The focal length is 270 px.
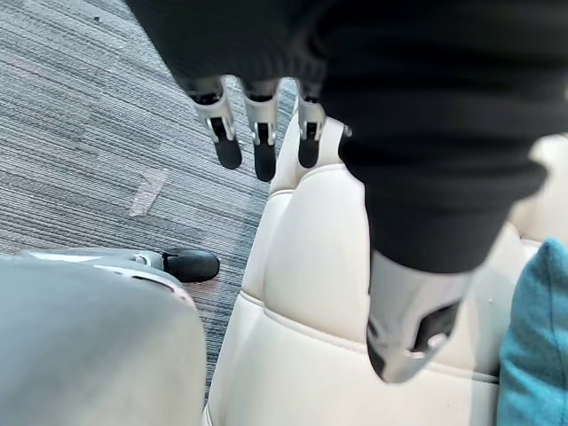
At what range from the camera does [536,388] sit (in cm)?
25.4

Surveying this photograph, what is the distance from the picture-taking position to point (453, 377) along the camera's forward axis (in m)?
0.27

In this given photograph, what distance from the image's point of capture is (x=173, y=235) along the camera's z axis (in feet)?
1.87

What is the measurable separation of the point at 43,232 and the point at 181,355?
523 millimetres

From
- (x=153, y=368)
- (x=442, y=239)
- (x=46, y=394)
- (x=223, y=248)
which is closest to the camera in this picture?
(x=442, y=239)

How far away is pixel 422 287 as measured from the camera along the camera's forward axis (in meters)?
0.07

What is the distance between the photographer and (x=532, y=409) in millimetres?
252

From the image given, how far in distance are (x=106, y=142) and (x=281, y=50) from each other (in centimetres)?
61.5

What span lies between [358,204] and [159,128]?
1.611 feet

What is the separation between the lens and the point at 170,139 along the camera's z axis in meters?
0.59

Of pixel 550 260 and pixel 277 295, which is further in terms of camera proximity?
pixel 277 295

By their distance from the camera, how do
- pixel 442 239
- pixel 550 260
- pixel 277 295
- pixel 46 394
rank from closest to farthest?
pixel 442 239 → pixel 46 394 → pixel 550 260 → pixel 277 295

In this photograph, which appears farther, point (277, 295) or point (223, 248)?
point (223, 248)

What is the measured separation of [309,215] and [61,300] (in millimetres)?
276

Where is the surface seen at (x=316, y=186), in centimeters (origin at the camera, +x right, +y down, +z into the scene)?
(3.5, -4.6, 36.8)

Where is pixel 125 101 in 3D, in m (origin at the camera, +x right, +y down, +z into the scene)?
(-0.346, -0.248, 0.562)

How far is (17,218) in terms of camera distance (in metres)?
0.48

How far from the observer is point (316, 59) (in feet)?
0.20

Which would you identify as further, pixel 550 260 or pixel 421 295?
pixel 550 260

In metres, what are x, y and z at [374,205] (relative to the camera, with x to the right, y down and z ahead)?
(0.021, -0.004, 0.067)

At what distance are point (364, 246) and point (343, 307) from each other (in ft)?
0.22

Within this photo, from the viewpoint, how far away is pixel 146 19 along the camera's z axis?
0.06m
